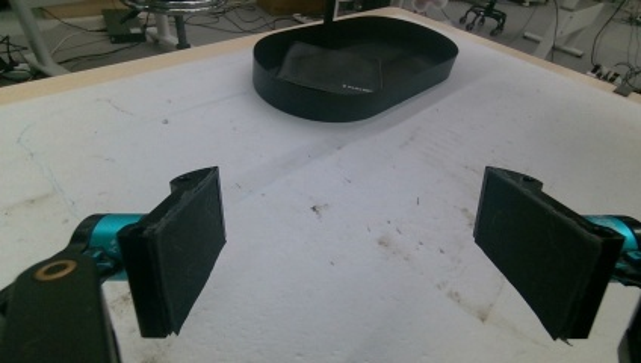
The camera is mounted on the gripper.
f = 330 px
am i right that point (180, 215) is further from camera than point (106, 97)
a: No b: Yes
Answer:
a: No
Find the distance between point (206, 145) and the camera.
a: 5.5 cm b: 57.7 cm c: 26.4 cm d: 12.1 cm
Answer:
c: 26.4 cm
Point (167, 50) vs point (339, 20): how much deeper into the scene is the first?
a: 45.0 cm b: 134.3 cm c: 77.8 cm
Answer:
b: 134.3 cm
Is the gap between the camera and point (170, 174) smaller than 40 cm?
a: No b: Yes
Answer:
b: Yes
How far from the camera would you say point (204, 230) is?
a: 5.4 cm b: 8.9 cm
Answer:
b: 8.9 cm
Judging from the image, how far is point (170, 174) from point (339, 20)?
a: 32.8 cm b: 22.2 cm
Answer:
a: 32.8 cm
